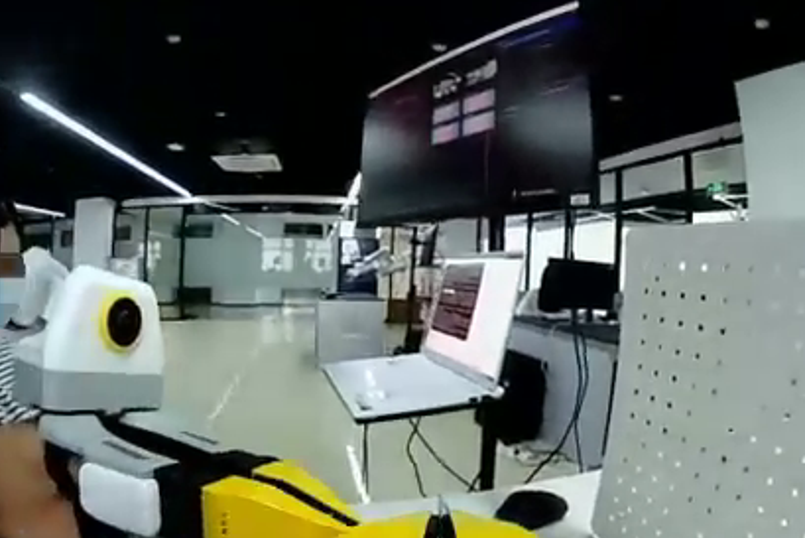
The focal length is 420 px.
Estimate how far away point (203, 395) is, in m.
3.17
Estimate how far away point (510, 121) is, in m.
0.62
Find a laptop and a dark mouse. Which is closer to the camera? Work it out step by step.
Laptop: pixel (455, 373), depth ≈ 82.3 cm
Dark mouse: pixel (534, 511), depth ≈ 49.5 cm
Comparison: 49.5 < 82.3
Closer to the camera: dark mouse
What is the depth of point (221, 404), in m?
3.00
